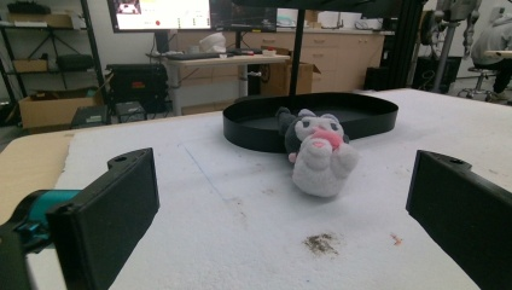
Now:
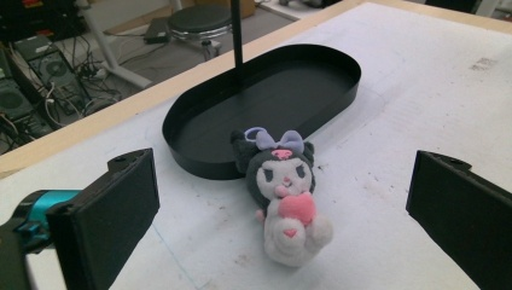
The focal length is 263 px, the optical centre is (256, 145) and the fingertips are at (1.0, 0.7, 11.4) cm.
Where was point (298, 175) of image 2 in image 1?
[332, 128]
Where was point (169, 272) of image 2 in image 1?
[202, 187]
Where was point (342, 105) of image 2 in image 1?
[378, 128]
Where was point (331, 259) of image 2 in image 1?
[355, 204]
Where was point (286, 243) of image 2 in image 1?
[314, 151]
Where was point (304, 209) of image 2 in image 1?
[333, 137]
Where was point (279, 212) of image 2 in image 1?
[310, 138]
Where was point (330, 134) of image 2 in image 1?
[365, 143]
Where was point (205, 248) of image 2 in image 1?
[238, 181]
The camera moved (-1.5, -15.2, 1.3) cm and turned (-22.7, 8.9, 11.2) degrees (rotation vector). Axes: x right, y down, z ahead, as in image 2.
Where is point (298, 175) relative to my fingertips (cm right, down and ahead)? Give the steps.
Match in image 1: (332, 128)
Lens distortion: small
With the camera's turn undone = (332, 128) rotated by (22.7, -8.9, -11.2) degrees = (280, 5)
Parallax in y = 5 - 175 = -170 px
Pixels from centre = 5 - 145 = -140 px
Depth = (focal length * move down - pixels from centre * move ahead) / parallax = (263 * (-15.2) - (-140) * 1.3) / (-170) = (-3997.6 - (-182)) / (-170) = -3815.6 / (-170) = 22.4 cm
Right of the camera = (x - centre x) * depth / focal length = (298 - 256) * 22.4 / 263 = 3.6 cm
Down from the camera = (y - centre y) * depth / focal length = (175 - 145) * 22.4 / 263 = 2.6 cm
From the fingertips = (right, down, depth) - fingertips = (3.6, 2.6, 22.4) - (1.0, 0.7, 11.4) = (2.6, 1.9, 11.0) cm
Between the fingers? no
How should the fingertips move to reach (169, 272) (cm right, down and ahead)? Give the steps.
Match in image 1: (202, 187)
Lens distortion: small
With the camera's turn undone = (202, 187) rotated by (22.7, -8.9, -11.2) degrees = (156, 96)
Parallax in y = 96 - 272 = -176 px
Pixels from centre = 96 - 145 = -49 px
Depth = (focal length * move down - pixels from centre * move ahead) / parallax = (263 * (-15.2) - (-49) * 1.3) / (-176) = (-3997.6 - (-63.7)) / (-176) = -3933.9 / (-176) = 22.4 cm
Right of the camera = (x - centre x) * depth / focal length = (169 - 256) * 22.4 / 263 = -7.4 cm
Down from the camera = (y - centre y) * depth / focal length = (272 - 145) * 22.4 / 263 = 10.8 cm
From the fingertips = (right, down, depth) - fingertips = (-7.4, 10.8, 22.4) - (1.0, 0.7, 11.4) = (-8.4, 10.1, 11.0) cm
Between the fingers? no
